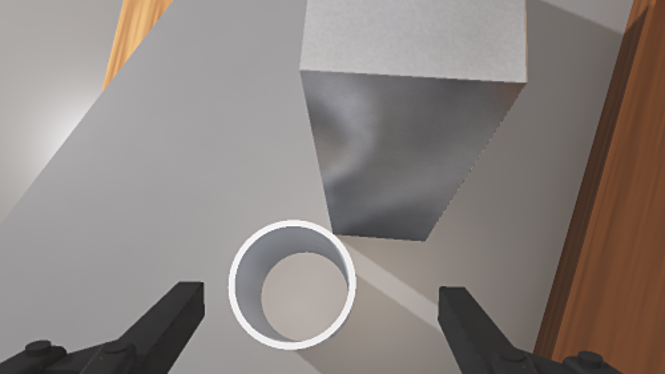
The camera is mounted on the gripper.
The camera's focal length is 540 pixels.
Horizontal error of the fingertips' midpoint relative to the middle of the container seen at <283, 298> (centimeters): 1.7
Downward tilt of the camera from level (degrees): 73
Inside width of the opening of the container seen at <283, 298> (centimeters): 4.2
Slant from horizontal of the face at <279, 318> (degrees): 0
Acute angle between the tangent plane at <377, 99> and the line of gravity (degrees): 0
